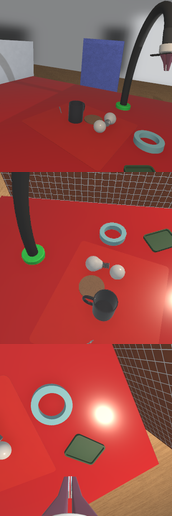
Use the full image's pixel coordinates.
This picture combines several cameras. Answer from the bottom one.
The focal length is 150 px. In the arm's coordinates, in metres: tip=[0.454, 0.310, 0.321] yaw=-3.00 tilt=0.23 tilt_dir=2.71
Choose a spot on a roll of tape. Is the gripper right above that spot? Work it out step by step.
Roll of tape: pixel (57, 417)
Where the gripper would land: (50, 398)
Error right in the image ≈ 0.014 m
Error up in the image ≈ -0.050 m
Image right, in the arm's axes = (cos(yaw), sin(yaw)) = (cos(-3.00), sin(-3.00)) = (-0.990, -0.141)
Image up, in the arm's axes = (-sin(yaw), cos(yaw)) = (0.141, -0.990)
Move = error right × image right + error up × image up = 0.014 × (-0.990, -0.141) + (-0.050) × (0.141, -0.990) = (-0.021, 0.048) m
Target = tip + move = (0.454, 0.310) + (-0.021, 0.048) = (0.433, 0.358) m
Length of the move = √((-0.021)² + 0.048²) = 0.052 m
Lined up (within 0.02 m)? 0.052 ≥ 0.02, so no
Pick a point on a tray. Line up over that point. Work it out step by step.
Tray: pixel (84, 449)
Where the gripper would land: (50, 398)
Error right in the image ≈ 0.109 m
Error up in the image ≈ -0.191 m
Image right, in the arm's axes = (cos(yaw), sin(yaw)) = (cos(-3.00), sin(-3.00)) = (-0.990, -0.141)
Image up, in the arm's axes = (-sin(yaw), cos(yaw)) = (0.141, -0.990)
Move = error right × image right + error up × image up = 0.109 × (-0.990, -0.141) + (-0.191) × (0.141, -0.990) = (-0.135, 0.174) m
Target = tip + move = (0.454, 0.310) + (-0.135, 0.174) = (0.319, 0.484) m
Length of the move = √((-0.135)² + 0.174²) = 0.220 m
Lined up to begin with (within 0.02 m)? 0.220 ≥ 0.02, so no
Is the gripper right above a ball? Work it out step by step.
Ball: pixel (1, 450)
Where the gripper would land: (50, 398)
Error right in the image ≈ -0.148 m
Error up in the image ≈ -0.125 m
Image right, in the arm's axes = (cos(yaw), sin(yaw)) = (cos(-3.00), sin(-3.00)) = (-0.990, -0.141)
Image up, in the arm's axes = (-sin(yaw), cos(yaw)) = (0.141, -0.990)
Move = error right × image right + error up × image up = -0.148 × (-0.990, -0.141) + (-0.125) × (0.141, -0.990) = (0.129, 0.145) m
Target = tip + move = (0.454, 0.310) + (0.129, 0.145) = (0.583, 0.455) m
Length of the move = √(0.129² + 0.145²) = 0.194 m
Lined up (within 0.02 m)? 0.194 ≥ 0.02, so no
